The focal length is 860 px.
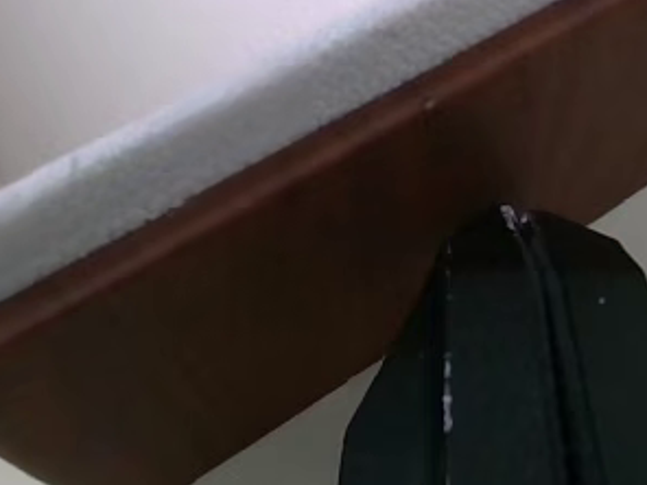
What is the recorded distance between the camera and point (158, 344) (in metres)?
0.080

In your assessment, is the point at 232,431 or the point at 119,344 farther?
the point at 232,431

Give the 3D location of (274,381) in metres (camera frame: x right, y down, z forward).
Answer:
(-0.005, 0.016, 0.101)

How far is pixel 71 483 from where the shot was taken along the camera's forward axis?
0.094 meters

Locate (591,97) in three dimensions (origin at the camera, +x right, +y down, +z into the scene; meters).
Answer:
(0.029, -0.016, 0.089)

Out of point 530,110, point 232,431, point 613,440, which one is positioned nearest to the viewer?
point 613,440

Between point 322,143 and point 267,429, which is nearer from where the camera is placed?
point 322,143

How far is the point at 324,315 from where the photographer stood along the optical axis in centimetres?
9.4

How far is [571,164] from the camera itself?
0.328ft

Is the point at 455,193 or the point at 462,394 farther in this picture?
the point at 455,193

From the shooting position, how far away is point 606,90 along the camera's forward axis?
0.090 metres

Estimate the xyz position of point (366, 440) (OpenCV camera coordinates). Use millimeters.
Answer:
(4, 16, 71)

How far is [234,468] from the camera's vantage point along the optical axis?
0.112 meters

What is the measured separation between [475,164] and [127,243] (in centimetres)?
3.5

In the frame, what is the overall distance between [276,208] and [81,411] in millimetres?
27

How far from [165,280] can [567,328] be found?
3.3 cm

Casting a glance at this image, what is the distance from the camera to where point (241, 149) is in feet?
0.233

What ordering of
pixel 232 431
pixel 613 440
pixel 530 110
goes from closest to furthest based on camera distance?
pixel 613 440
pixel 530 110
pixel 232 431

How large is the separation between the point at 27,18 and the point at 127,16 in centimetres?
1.7

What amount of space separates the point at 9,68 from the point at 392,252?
0.083 meters

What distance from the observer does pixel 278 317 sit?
0.089 metres

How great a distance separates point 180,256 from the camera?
0.073 m
